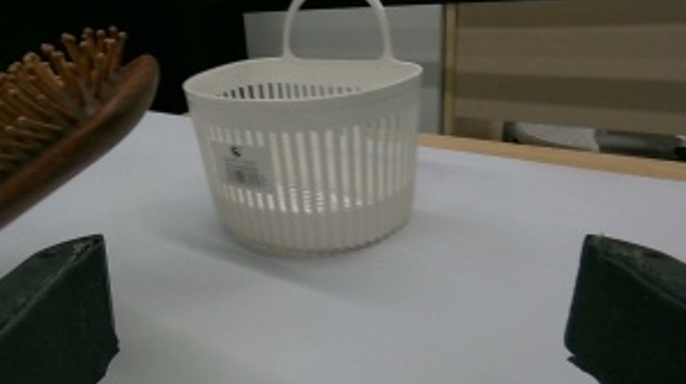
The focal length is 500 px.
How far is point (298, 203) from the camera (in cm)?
29.8
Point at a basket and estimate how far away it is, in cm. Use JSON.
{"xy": [307, 155], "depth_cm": 28.2}
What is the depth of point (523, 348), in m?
0.226
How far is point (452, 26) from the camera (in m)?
1.393
